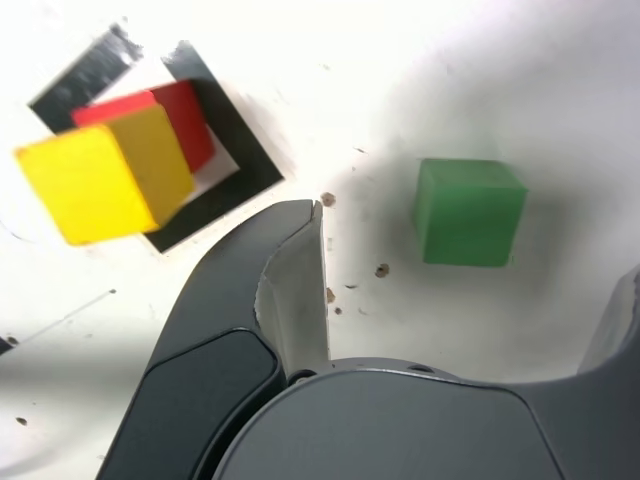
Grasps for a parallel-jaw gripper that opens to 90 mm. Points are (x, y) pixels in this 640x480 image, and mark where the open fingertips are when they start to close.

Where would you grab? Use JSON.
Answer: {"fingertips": [[383, 226], [538, 173]]}

